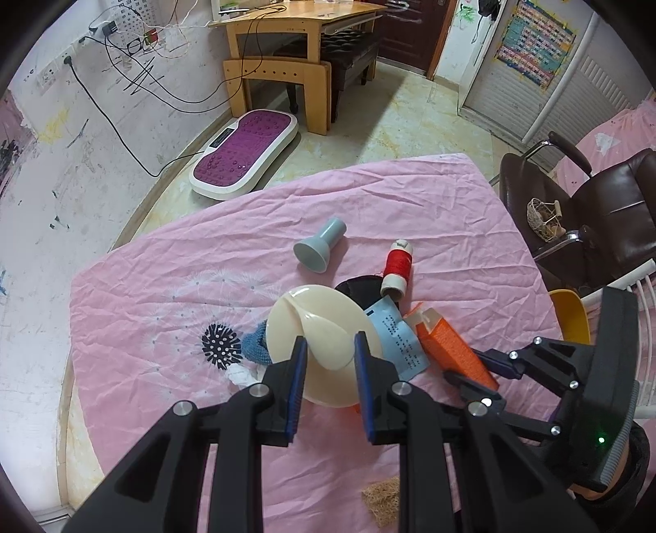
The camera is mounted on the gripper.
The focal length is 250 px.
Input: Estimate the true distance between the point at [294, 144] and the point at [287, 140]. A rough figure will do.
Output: 4 inches
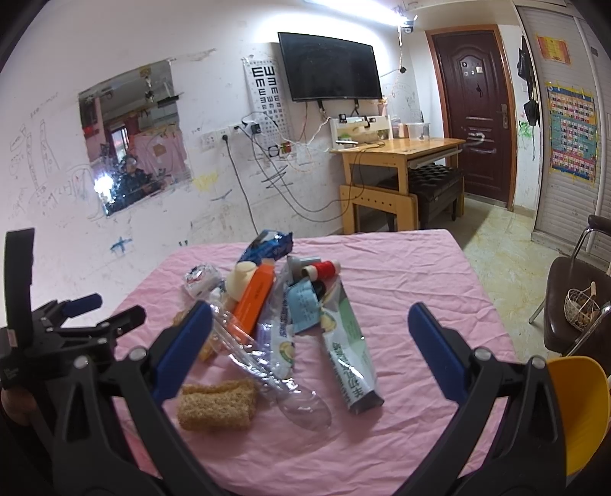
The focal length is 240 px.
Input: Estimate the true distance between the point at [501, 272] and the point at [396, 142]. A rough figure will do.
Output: 49 inches
